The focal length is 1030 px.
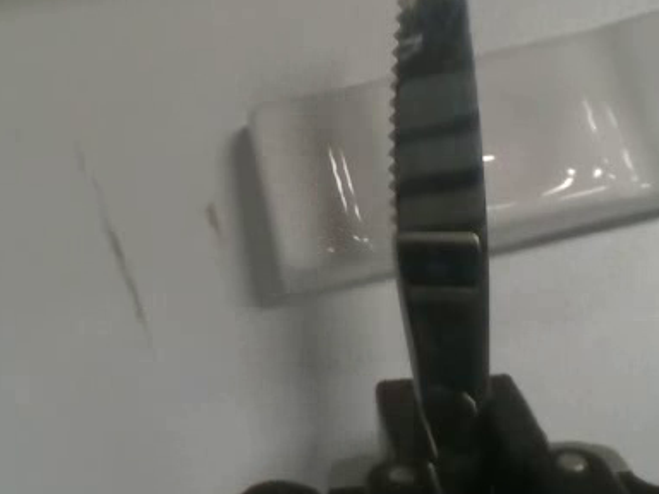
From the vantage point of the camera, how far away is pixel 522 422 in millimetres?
160

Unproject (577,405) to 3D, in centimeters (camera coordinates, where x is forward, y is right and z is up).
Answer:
(24.1, 5.6, -3.6)

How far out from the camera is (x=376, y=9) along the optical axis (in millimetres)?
256

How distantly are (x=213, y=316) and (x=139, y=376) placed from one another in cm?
2.2

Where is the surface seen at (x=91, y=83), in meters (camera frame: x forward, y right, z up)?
(0.249, -0.057, 0.040)

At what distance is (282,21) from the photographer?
0.254 metres

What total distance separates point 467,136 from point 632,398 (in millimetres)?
104

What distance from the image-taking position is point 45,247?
24.1cm

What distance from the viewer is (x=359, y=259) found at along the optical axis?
0.226 meters

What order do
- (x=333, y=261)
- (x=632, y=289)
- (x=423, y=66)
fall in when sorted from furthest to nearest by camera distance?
(x=632, y=289) → (x=333, y=261) → (x=423, y=66)

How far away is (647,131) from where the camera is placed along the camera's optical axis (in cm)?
23.2

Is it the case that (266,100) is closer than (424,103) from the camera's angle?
No

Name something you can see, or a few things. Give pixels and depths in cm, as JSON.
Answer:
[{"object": "knife", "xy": [435, 114], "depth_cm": 16.4}]

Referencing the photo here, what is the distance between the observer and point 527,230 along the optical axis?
0.763 feet

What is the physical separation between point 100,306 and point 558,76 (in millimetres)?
116

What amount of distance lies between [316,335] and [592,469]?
10.9cm

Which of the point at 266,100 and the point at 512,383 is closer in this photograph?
the point at 512,383

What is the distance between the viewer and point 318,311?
0.242 metres
